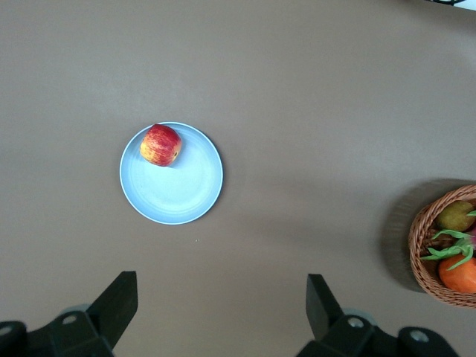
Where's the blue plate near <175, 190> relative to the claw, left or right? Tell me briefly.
Going by the photo, left.
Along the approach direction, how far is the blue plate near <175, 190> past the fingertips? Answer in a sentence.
The blue plate near <175, 190> is 16.5 inches ahead.
